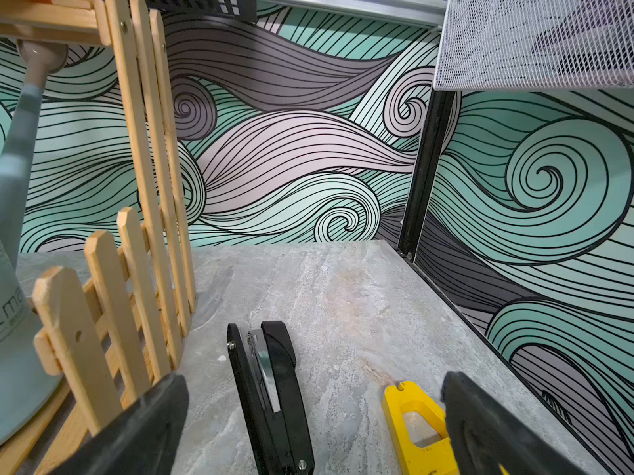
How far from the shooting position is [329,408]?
0.807ft

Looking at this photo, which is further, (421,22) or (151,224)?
(421,22)

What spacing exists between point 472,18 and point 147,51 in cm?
36.0

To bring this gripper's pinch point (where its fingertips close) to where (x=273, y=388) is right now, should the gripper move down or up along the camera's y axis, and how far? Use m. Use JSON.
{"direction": "down", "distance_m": 0.072}

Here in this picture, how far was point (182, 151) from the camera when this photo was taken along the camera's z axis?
450 millimetres

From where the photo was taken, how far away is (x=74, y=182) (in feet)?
1.41

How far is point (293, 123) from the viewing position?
18.48 inches

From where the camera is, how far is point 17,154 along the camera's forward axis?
263 millimetres

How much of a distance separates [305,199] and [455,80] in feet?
0.96

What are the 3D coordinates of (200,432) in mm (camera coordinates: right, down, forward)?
(-95, 149, 216)

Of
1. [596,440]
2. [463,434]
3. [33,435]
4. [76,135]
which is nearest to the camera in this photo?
[463,434]

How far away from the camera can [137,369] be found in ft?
0.58

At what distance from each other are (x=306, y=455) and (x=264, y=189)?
400 mm

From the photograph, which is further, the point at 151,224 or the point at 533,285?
the point at 533,285

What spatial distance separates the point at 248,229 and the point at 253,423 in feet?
1.17

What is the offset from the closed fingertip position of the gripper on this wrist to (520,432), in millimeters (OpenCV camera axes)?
(53, -4, -27)

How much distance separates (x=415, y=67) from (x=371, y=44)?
89 mm

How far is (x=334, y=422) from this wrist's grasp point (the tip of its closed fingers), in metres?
0.17

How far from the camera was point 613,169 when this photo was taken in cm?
27.7

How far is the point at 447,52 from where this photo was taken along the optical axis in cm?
36.2

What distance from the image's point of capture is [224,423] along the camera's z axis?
0.23 metres

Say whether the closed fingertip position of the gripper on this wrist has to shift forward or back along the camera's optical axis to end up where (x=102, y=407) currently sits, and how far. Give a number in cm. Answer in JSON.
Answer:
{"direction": "forward", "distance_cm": 4.1}

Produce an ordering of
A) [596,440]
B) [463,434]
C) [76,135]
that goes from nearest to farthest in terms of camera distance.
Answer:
[463,434] → [596,440] → [76,135]

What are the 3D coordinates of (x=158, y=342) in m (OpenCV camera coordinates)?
(-0.129, 0.080, 0.214)

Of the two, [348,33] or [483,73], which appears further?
[348,33]

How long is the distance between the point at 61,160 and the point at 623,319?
758 mm

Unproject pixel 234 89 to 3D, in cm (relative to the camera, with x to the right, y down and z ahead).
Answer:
(-13.5, -22.7, 43.1)
